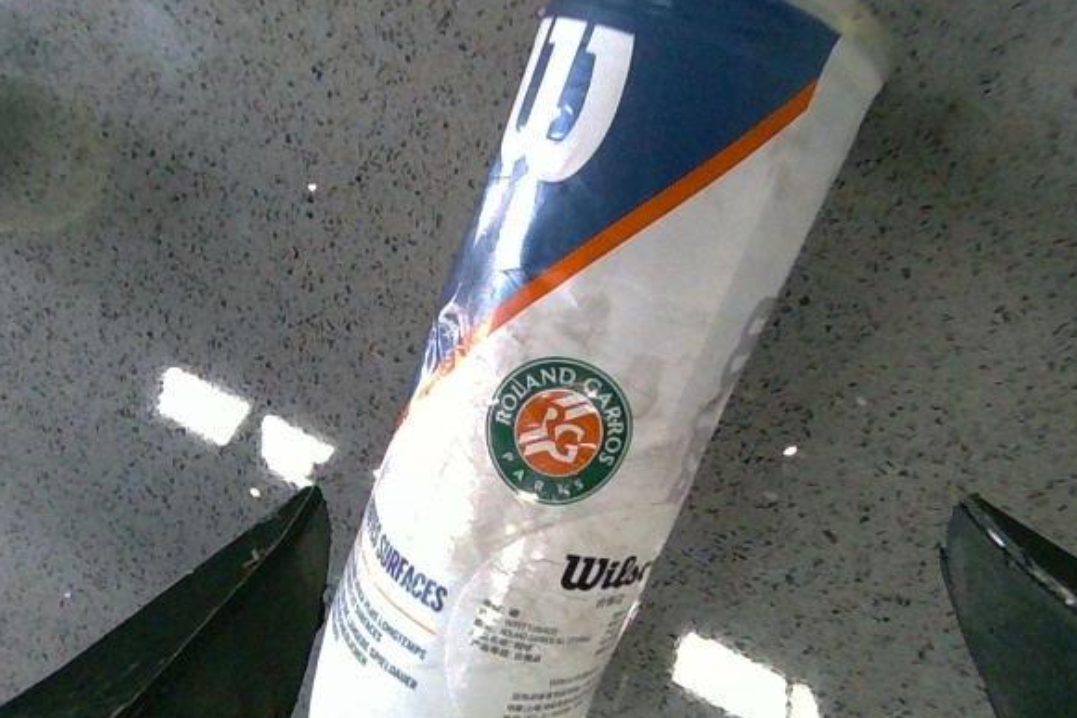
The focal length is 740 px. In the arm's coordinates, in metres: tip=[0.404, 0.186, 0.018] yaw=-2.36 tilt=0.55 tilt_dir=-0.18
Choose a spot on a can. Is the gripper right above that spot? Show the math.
Can: at (700, 82)
Where the gripper would land: (685, 441)
Offset right in the image ≈ 0.003 m
Offset up in the image ≈ 0.066 m
Image right, in the arm's axes = (cos(yaw), sin(yaw)) = (cos(-2.36), sin(-2.36)) = (-0.710, -0.704)
Image up, in the arm's axes = (-sin(yaw), cos(yaw)) = (0.704, -0.710)
Move = offset right * image right + offset up * image up = 0.003 * (-0.710, -0.704) + 0.066 * (0.704, -0.710) = (0.044, -0.049) m
Target = tip + move = (0.404, 0.186) + (0.044, -0.049) = (0.448, 0.137) m
Distance to move = sqrt(0.044^2 + (-0.049)^2) = 0.066 m
Lined up (within 0.02 m)? 0.066 >= 0.02, so no
